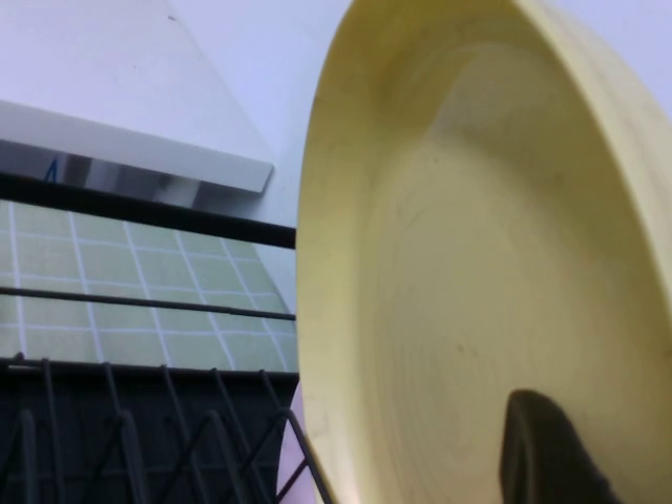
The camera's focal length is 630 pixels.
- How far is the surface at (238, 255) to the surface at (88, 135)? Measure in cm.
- 18.5 centimeters
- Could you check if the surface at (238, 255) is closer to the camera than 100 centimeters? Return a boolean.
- true
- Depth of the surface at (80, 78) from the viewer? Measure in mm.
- 575 millimeters
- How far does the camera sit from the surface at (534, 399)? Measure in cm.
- 10.9 centimeters
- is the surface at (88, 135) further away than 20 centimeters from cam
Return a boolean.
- true
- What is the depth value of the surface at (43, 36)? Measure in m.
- 0.620 meters
